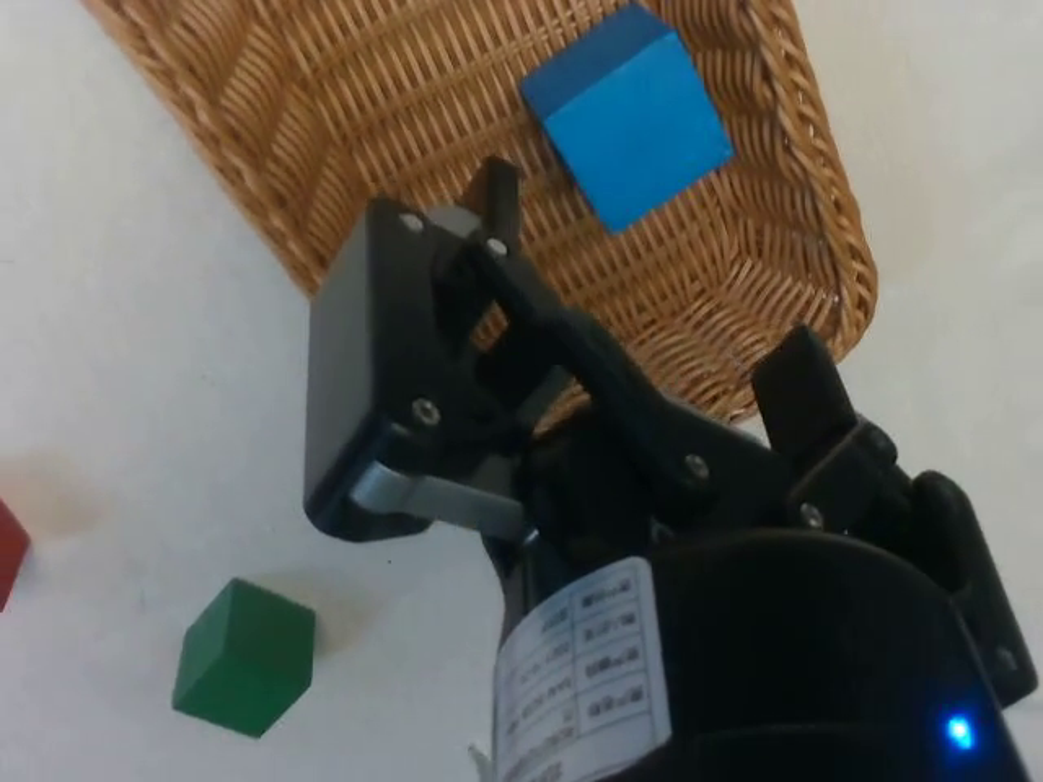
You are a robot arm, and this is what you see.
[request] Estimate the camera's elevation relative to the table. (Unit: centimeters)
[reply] 37.8cm
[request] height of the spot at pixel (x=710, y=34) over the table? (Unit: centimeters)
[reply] 3.7cm
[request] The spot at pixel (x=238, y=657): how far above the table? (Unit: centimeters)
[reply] 4.8cm
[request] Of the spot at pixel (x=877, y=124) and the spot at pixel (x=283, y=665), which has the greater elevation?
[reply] the spot at pixel (x=283, y=665)
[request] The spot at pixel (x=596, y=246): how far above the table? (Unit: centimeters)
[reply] 1.5cm
